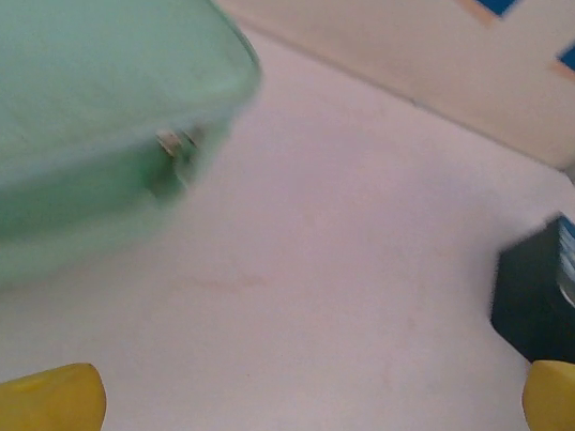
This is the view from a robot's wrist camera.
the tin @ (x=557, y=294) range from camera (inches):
13.1
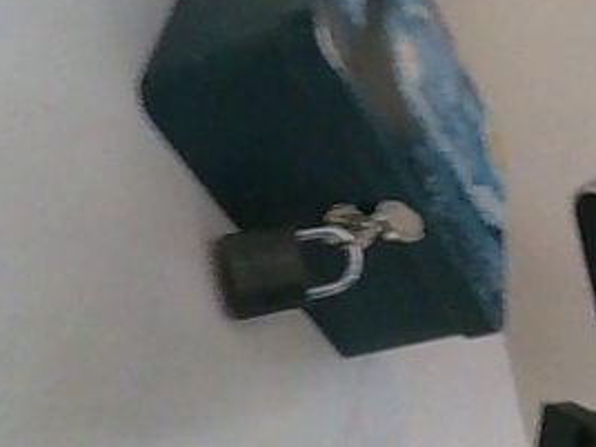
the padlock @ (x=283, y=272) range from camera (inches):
12.6
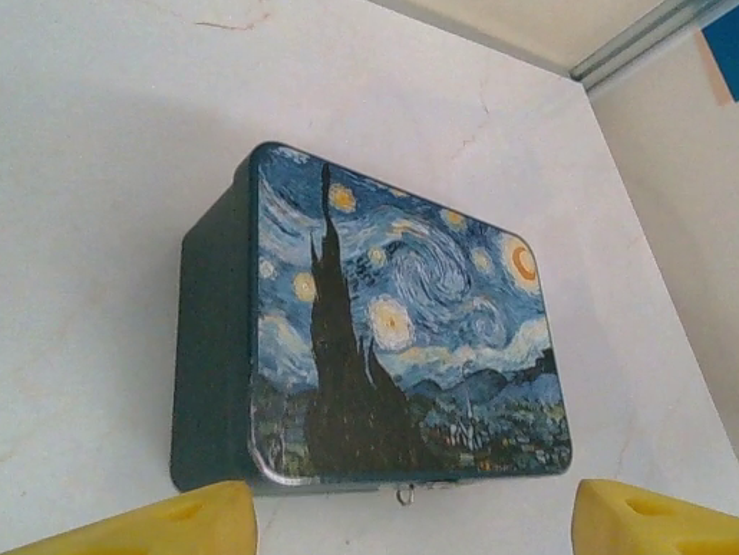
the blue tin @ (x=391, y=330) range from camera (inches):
8.8
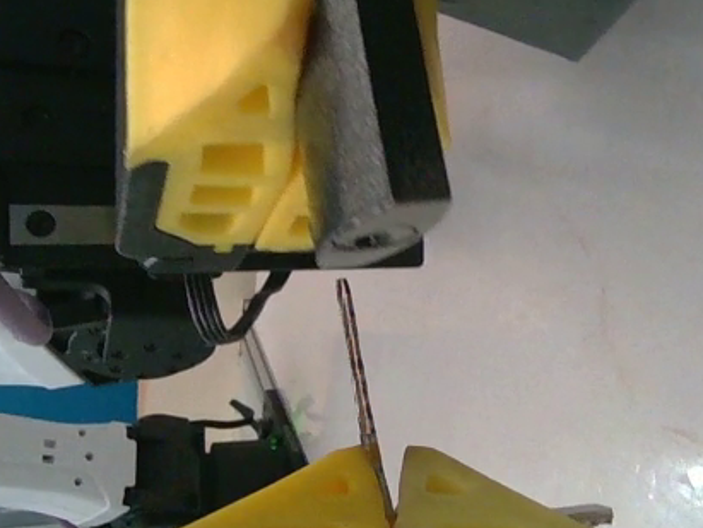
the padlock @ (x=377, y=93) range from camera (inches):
2.9
